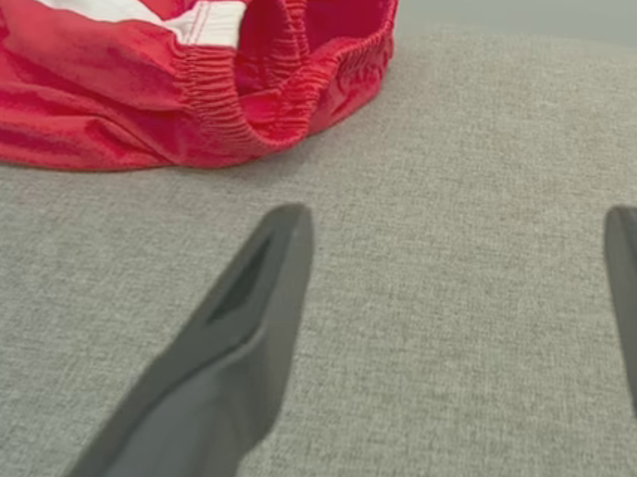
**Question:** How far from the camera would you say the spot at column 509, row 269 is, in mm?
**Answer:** About 249 mm.

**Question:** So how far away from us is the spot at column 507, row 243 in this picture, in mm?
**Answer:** About 259 mm.

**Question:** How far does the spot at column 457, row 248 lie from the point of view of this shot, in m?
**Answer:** About 0.258 m.

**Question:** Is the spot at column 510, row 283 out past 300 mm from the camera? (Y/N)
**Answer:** N.

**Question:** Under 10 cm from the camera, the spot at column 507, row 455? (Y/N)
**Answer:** N.

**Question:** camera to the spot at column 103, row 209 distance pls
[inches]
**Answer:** About 11.0 in.

